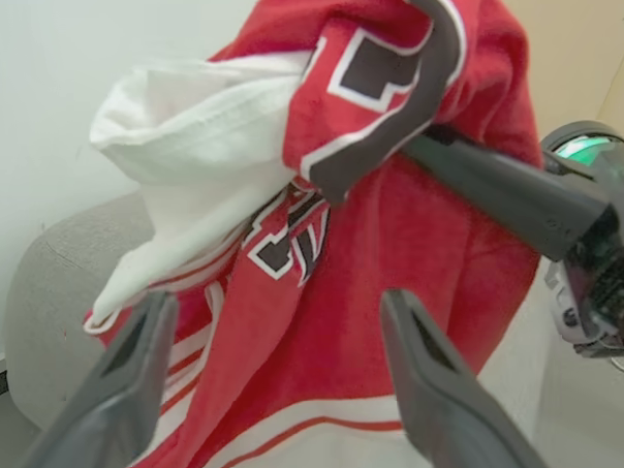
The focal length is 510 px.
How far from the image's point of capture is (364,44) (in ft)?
0.456

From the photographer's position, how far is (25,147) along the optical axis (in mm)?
623

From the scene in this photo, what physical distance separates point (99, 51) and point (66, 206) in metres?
0.222

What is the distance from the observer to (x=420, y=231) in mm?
188

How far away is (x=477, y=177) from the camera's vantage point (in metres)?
0.173

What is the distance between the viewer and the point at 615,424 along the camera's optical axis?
40.29 inches

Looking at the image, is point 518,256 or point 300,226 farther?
point 518,256

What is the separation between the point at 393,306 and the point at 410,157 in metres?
0.091

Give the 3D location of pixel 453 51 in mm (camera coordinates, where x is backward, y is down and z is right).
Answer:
(-123, -42, 33)

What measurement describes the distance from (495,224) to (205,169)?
10.5cm

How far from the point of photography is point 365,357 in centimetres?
19.6

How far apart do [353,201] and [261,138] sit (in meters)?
0.050

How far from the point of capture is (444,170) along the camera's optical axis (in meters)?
0.175

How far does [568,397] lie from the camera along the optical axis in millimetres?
1085

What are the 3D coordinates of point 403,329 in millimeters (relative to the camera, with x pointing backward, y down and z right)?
(-92, 17, 16)

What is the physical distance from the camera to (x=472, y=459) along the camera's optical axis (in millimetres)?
68

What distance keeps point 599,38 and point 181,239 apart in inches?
59.41

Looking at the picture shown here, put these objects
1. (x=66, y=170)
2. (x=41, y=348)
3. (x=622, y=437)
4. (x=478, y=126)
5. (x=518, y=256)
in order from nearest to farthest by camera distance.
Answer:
(x=478, y=126) < (x=518, y=256) < (x=41, y=348) < (x=66, y=170) < (x=622, y=437)

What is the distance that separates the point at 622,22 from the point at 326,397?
1.486 metres

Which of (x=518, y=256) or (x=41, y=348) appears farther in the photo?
(x=41, y=348)

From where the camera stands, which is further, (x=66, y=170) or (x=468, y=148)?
(x=66, y=170)

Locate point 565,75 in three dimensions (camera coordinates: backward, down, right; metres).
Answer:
(-1.418, -0.419, 0.671)

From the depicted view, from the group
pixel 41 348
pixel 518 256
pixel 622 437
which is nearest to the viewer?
pixel 518 256
